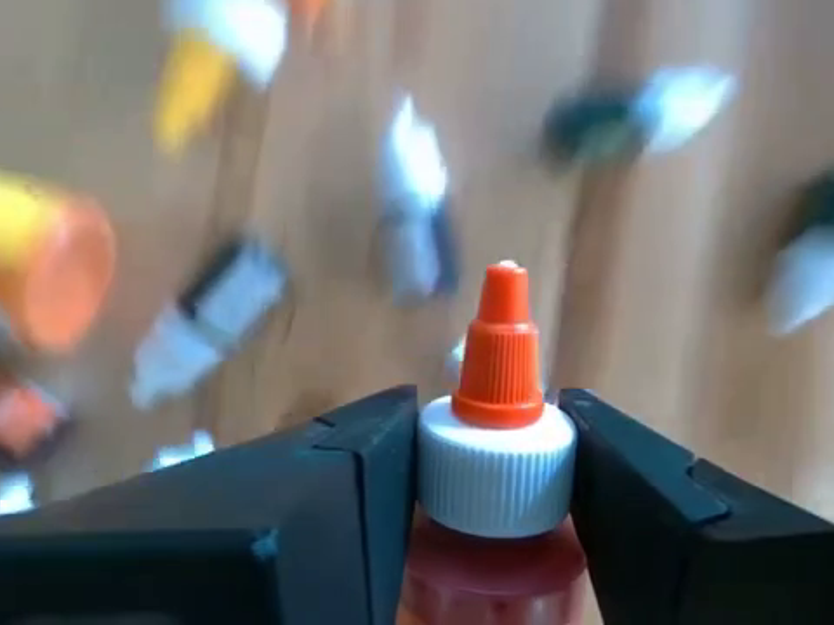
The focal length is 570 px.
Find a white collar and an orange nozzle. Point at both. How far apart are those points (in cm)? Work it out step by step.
White collar: at (496, 483), depth ≈ 8.2 cm
Orange nozzle: at (496, 355), depth ≈ 8.9 cm
Difference in the image plane ≈ 1.8 cm
Depth difference = 8.9 − 8.2 = 0.7 cm
Distance = √(difference in the image plane² + depth difference²) = √(1.8² + 0.7²) = 1.9 cm
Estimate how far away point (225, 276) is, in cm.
13.4
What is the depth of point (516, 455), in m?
0.081
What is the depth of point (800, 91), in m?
0.174
